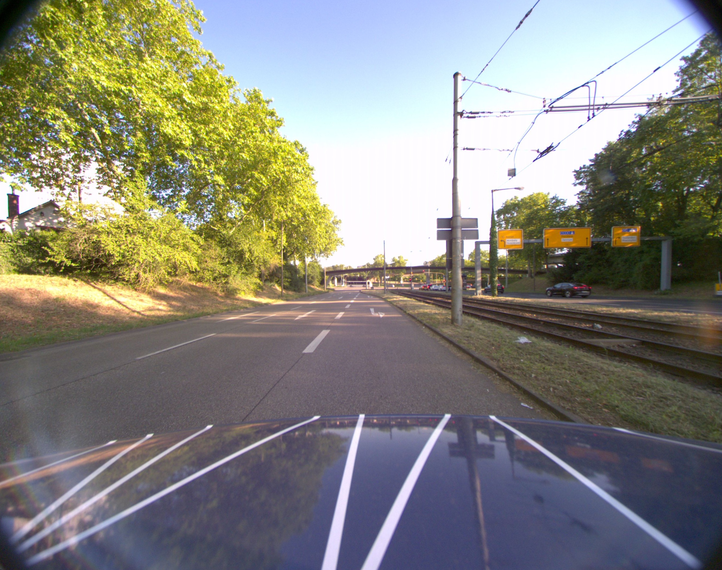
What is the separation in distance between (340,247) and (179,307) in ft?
193

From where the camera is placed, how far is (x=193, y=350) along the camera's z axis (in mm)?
7162

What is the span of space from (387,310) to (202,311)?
38.7 ft

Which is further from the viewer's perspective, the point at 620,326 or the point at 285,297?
the point at 285,297

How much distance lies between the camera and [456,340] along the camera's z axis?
6.59 metres

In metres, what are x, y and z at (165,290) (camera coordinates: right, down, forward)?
(-13.89, 0.16, 17.92)

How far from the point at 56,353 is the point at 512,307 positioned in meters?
21.2

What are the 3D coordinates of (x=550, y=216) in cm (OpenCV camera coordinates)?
(3258, -1232, 4394)

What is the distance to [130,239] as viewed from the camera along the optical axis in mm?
13901

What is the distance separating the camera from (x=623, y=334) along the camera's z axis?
803 cm

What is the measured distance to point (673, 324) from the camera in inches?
345

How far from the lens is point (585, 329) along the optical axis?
8874mm

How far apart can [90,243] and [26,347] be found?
27.7ft

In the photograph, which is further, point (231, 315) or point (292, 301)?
point (292, 301)

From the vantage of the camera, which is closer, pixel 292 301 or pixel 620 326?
pixel 620 326

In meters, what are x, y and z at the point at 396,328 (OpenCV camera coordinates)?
(1.30, 1.51, 9.54)

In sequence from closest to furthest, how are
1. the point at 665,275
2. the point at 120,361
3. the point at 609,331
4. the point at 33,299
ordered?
1. the point at 120,361
2. the point at 609,331
3. the point at 33,299
4. the point at 665,275

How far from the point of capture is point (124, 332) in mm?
9804

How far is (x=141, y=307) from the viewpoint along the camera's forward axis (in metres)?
14.1

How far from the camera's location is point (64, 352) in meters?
7.31

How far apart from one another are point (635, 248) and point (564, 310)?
1092 inches

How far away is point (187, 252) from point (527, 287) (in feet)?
178

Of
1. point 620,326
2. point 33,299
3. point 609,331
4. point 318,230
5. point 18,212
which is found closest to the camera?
point 609,331
